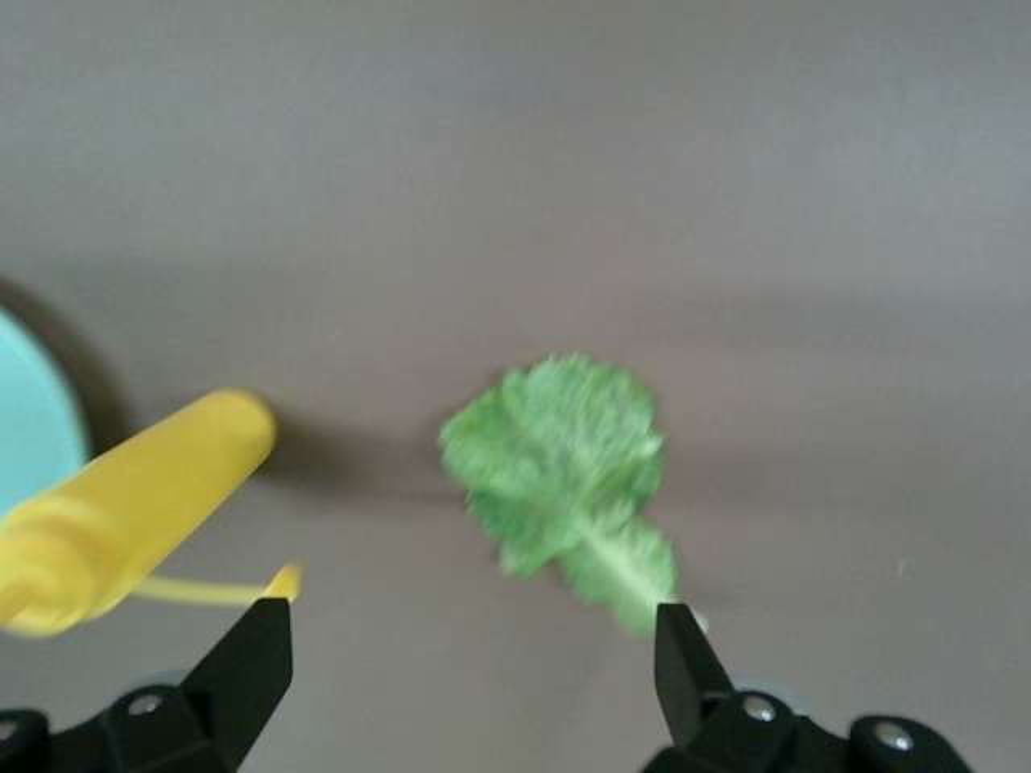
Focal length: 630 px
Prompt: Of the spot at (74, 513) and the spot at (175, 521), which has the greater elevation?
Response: spot at (74, 513)

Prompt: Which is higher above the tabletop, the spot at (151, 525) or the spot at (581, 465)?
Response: spot at (151, 525)

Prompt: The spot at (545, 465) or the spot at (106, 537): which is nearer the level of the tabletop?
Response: spot at (545, 465)

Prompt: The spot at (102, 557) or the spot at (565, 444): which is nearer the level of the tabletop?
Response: spot at (565, 444)

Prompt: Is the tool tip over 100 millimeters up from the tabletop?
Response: yes

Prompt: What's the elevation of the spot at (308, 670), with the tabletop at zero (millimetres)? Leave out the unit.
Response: 0

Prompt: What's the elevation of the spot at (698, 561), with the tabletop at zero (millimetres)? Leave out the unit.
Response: 0

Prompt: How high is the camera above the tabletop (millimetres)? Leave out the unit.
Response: 320

